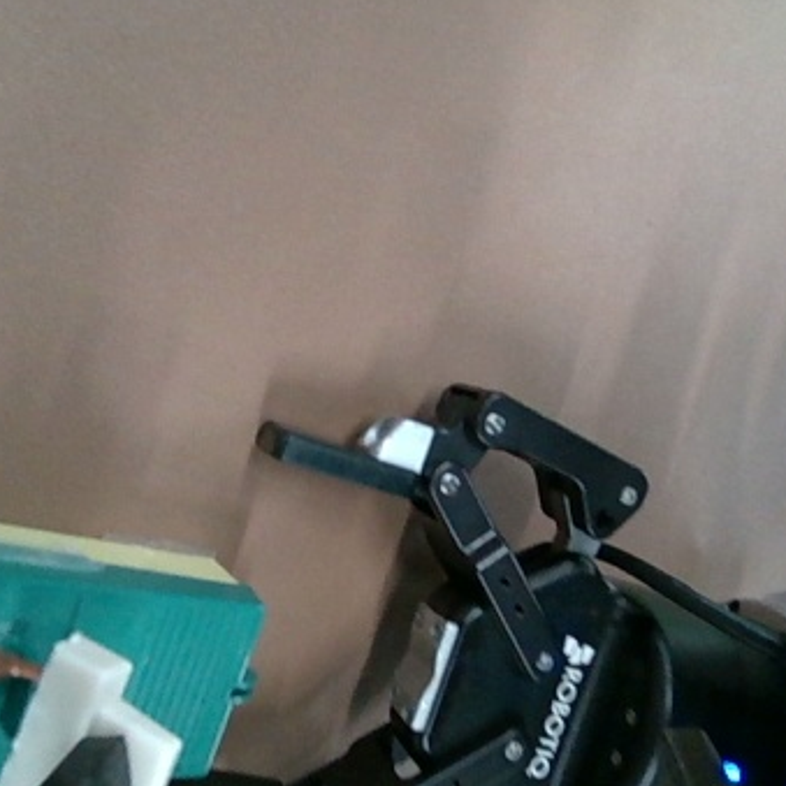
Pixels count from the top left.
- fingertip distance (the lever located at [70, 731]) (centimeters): 5.6
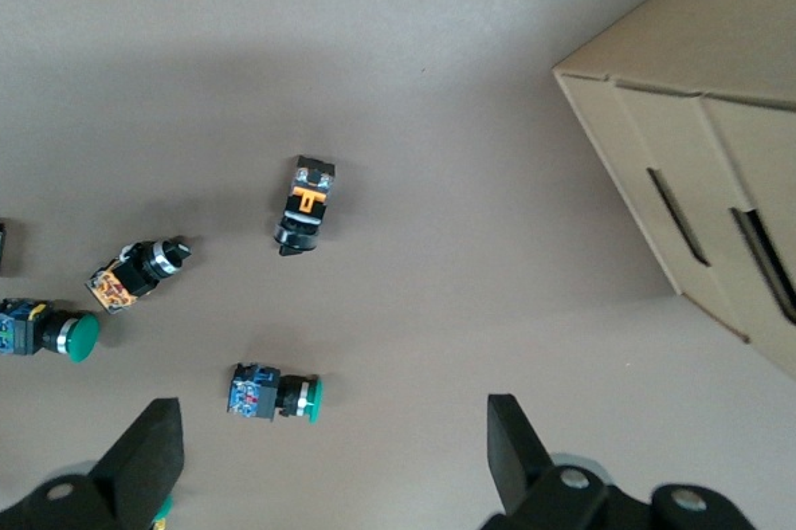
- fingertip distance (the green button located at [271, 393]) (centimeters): 30.2
